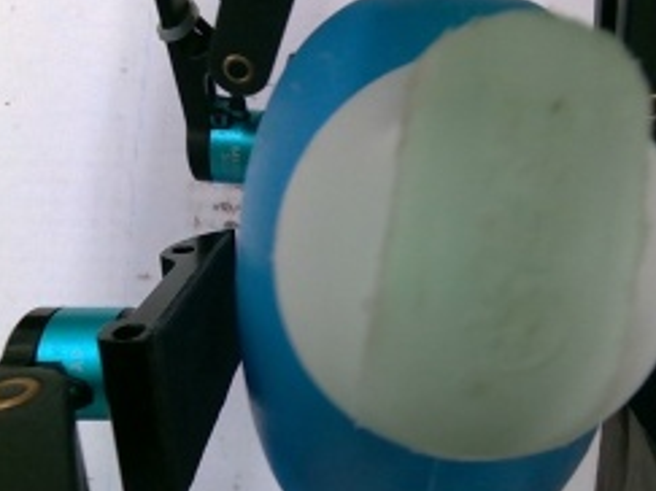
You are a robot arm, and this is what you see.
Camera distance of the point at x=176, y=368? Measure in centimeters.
8 cm
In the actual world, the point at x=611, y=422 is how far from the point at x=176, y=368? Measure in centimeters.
39 cm
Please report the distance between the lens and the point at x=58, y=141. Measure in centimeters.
36 cm
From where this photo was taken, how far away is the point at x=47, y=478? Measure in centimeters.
6 cm
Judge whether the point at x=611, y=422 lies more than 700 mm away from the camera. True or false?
false
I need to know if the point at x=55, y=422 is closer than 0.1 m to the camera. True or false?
true
